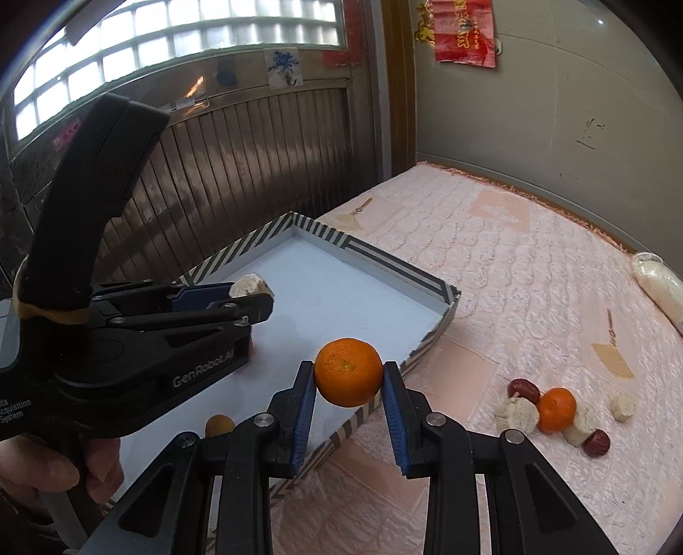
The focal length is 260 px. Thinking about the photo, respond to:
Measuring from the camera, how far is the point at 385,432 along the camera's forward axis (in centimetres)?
16.0

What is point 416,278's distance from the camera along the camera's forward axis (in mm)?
223

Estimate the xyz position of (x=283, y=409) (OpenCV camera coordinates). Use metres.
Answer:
(-0.021, 0.037, 0.085)

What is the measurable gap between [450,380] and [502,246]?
0.215 metres

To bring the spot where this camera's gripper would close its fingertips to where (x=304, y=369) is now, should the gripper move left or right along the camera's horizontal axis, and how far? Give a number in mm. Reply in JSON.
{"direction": "left", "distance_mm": 18}

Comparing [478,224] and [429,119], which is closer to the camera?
[478,224]

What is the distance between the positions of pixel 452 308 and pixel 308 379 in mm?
133

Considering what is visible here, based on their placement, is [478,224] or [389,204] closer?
[478,224]

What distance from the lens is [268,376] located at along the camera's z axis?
7.70 inches

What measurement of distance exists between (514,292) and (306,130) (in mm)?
453

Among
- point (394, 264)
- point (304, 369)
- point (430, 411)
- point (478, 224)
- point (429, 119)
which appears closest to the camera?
point (430, 411)

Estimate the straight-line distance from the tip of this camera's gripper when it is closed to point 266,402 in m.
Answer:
0.086

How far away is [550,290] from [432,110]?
0.591 metres

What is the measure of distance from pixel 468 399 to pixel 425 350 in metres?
0.050

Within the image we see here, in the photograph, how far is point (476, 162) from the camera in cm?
56.0

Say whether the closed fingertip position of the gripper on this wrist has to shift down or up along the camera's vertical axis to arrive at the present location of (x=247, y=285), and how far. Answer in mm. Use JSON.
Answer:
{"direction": "up", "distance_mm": 48}

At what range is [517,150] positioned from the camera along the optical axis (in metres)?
0.458

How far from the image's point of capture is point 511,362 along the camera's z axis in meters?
0.182

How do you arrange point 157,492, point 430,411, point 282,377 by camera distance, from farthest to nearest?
point 282,377, point 430,411, point 157,492

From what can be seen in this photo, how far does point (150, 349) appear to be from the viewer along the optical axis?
6.5 cm

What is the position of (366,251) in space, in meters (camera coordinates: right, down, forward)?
(0.023, -0.049, 0.251)

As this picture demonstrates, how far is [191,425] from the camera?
6.54 inches

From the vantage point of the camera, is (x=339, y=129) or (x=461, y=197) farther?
(x=339, y=129)

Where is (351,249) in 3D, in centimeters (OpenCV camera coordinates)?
(0.9, -5.4, 26.4)

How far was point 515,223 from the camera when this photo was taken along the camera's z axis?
0.331 metres

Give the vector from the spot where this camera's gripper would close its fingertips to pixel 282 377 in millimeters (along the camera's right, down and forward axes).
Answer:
(-47, 21, 65)

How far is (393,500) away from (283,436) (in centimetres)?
10.9
